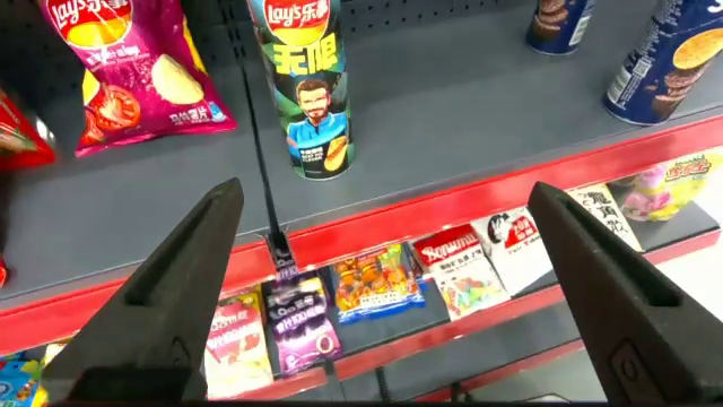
Question: How far would I have to move to get from point (672, 216) to the green can seen at (311, 85) in a straight line?
Answer: 90.8 centimetres

Question: what's the real distance point (73, 305) to point (254, 252)
Answer: 14.9 centimetres

Question: Can you tell me which is farther away, the green can seen at (311, 85) or point (672, 216)?
Answer: point (672, 216)

Question: camera to point (254, 252) distance pls
Answer: 30.8 centimetres

Question: Okay, point (16, 84) versus point (348, 286): which one's closer to the camera?
Answer: point (16, 84)

Question: Of point (598, 111) and point (73, 305), which one is farther from the camera?
Answer: point (598, 111)

Question: How far does point (384, 88) lie from the point of view of this shot?
Answer: 43.4 centimetres

